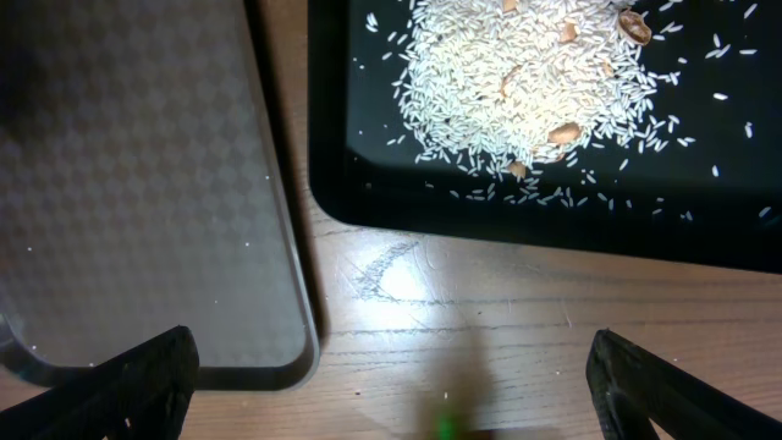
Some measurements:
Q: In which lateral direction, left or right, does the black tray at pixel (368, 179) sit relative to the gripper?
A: left
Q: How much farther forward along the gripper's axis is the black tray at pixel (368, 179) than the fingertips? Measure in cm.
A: 16.4
